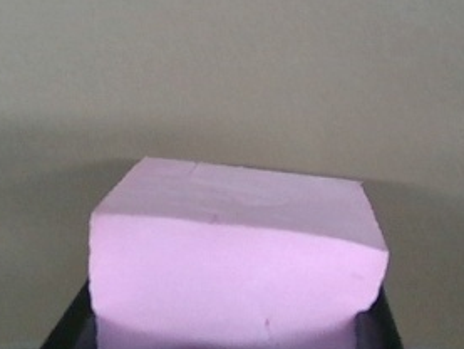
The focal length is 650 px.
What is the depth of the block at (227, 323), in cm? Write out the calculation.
Physical size: about 5.1 cm
Opposite edges: (98, 318), (352, 328)
Size in the image = sqrt((352 - 98)^2 + (328 - 318)^2) = 254 px
Distance = focal length * physical size / size in the image = 650 * 5.1 / 254 = 13.1 cm
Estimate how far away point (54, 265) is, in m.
0.223
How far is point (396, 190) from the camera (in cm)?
21.8
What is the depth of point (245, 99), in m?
0.214
